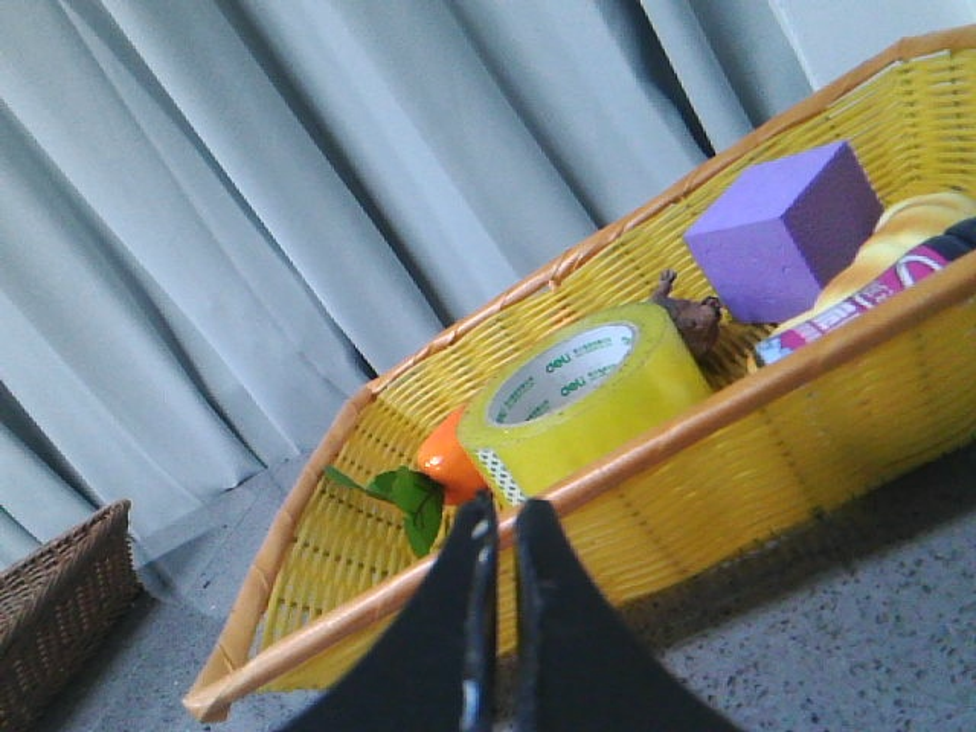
Input: Okay, so there's the purple foam block at (x=795, y=217). Is the yellow basket at (x=790, y=438) farther from the camera than that, or closer?
Output: closer
Input: Based on this camera view, which vertical direction (up or down) moves the gripper away from the purple foam block at (x=795, y=217)?
Output: down
Input: In the photo, does the yellow basket at (x=790, y=438) sit to the right or to the left of the fingertips?
Output: right
Input: Relative to the purple foam block at (x=795, y=217), is the gripper on the left side?
Output: Yes.
Input: To bring the yellow basket at (x=790, y=438) over to the purple foam block at (x=795, y=217), does the robot need to move it down or up in the image?
Output: up
